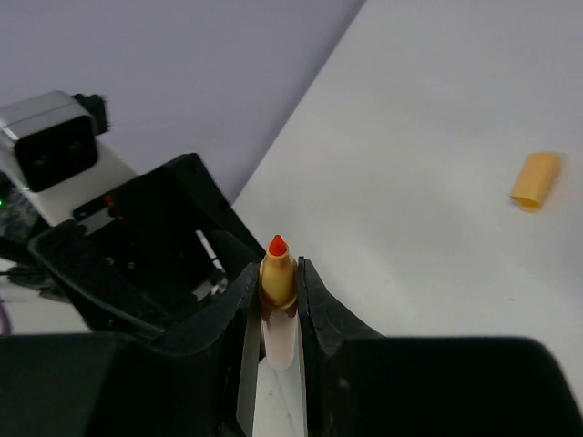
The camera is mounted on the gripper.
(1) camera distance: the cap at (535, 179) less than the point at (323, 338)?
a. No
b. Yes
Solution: a
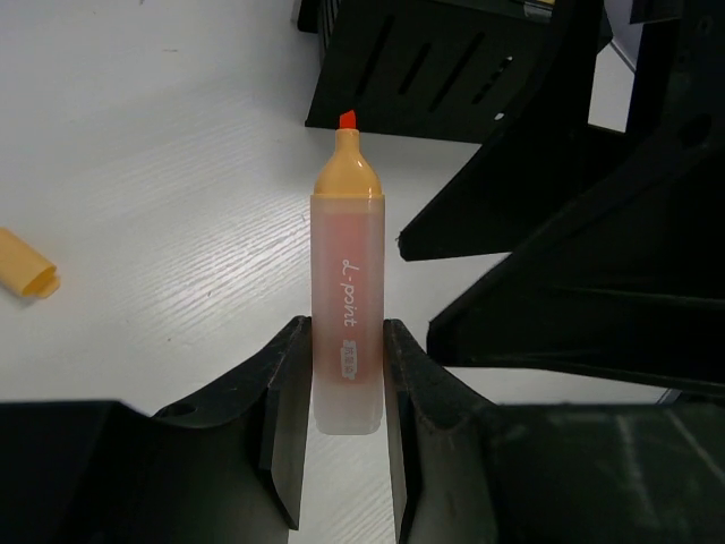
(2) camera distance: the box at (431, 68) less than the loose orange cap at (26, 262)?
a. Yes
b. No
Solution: b
